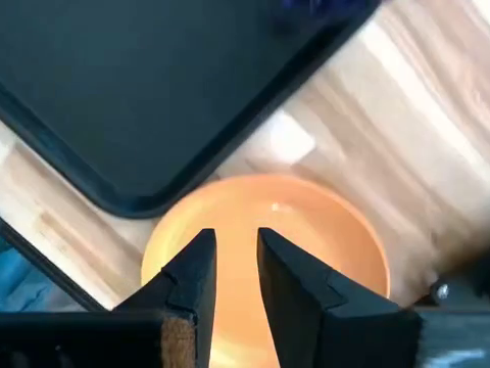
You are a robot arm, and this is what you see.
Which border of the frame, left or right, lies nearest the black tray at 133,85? Left
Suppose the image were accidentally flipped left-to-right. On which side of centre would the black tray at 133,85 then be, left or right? Right
